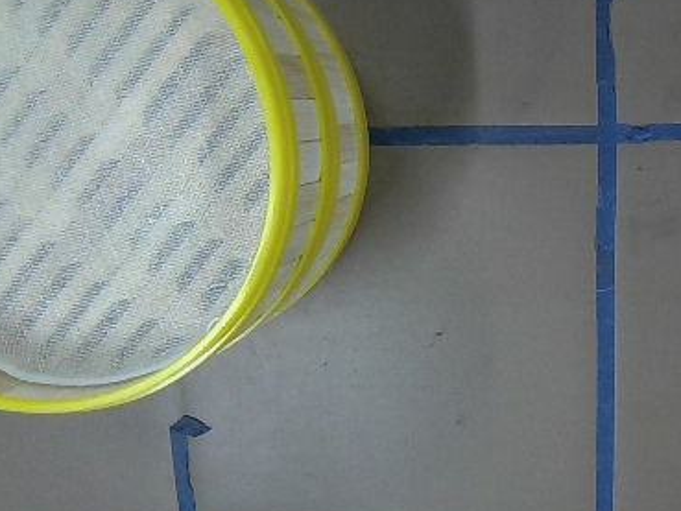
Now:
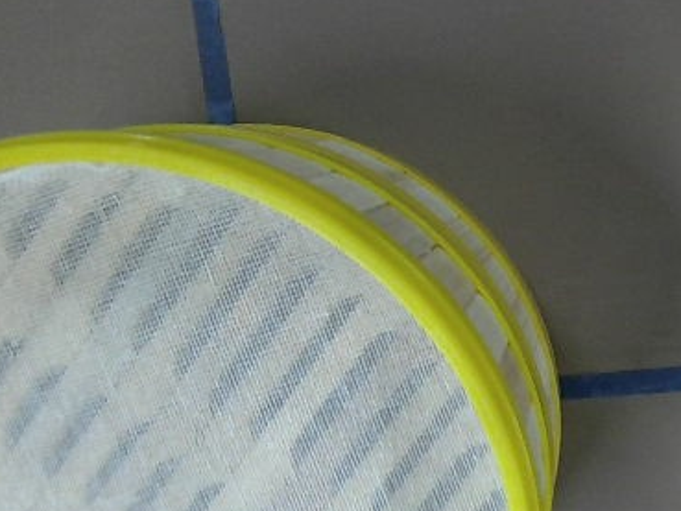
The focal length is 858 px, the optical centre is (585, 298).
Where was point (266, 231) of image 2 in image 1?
out of view
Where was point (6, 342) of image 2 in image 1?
out of view
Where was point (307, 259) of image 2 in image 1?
out of view
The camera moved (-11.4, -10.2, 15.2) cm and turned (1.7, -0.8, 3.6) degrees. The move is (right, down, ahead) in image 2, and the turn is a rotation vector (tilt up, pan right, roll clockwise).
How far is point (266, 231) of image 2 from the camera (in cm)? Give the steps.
In image 1: out of view, so can't triangulate
Depth ≈ 20.9 cm
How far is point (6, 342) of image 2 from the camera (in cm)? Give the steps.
In image 1: out of view, so can't triangulate
Depth ≈ 21.5 cm
